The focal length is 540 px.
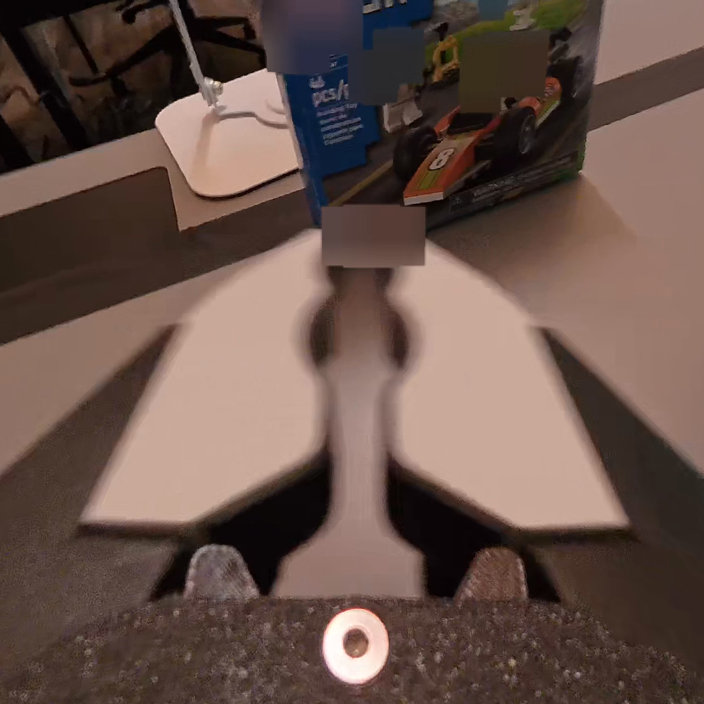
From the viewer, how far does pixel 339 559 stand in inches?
8.04

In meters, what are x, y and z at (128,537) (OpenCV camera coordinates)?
(-0.025, 0.020, 0.066)

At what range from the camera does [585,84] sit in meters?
0.260

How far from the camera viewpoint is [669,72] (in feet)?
1.173

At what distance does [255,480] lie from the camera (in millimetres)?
71

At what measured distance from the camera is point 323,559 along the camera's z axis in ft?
0.674

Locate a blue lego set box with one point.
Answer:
[440, 55]

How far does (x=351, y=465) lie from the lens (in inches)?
8.84

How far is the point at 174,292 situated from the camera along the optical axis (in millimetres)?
304

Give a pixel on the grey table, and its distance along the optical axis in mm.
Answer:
(693, 296), 243 mm

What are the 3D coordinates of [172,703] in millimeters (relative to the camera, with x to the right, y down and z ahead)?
(-15, 29, 51)

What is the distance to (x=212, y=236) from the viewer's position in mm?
328
